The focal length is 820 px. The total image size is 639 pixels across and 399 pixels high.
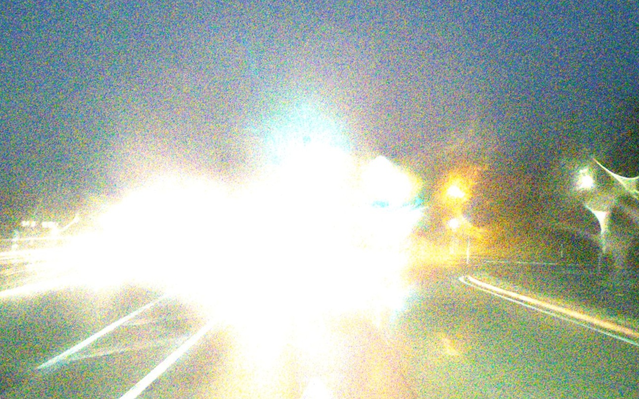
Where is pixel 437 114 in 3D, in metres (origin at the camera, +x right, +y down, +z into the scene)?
(6.24, -4.28, 43.45)

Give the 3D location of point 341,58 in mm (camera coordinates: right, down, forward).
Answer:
(1200, -7113, 43403)

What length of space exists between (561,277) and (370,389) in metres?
28.2

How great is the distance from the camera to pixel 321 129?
43890 mm

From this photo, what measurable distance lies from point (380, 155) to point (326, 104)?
3.89 metres

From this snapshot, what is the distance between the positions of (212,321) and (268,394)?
6.17m

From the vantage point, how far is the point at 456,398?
24.6ft

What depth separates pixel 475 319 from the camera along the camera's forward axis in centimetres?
1454

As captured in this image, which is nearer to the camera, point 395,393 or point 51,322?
point 395,393

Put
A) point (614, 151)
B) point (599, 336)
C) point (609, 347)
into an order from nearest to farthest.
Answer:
point (609, 347) → point (599, 336) → point (614, 151)

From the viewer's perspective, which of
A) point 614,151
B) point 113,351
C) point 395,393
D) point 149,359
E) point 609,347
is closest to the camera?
point 395,393

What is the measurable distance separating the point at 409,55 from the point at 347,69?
11.0 feet

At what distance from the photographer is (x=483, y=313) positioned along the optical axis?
52.0 ft

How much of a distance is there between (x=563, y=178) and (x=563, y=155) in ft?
2.96

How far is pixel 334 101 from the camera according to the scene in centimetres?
4379

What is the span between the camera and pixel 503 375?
8.98 m

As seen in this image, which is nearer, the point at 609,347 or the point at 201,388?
the point at 201,388

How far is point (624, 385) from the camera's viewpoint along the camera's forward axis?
27.4ft

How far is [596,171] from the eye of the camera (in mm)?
34108

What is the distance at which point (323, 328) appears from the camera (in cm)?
1282

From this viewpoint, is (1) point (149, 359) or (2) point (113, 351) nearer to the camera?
(1) point (149, 359)

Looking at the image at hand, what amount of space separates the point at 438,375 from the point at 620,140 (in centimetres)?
2760

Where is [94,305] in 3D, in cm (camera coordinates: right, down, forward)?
(-444, 199, 1615)
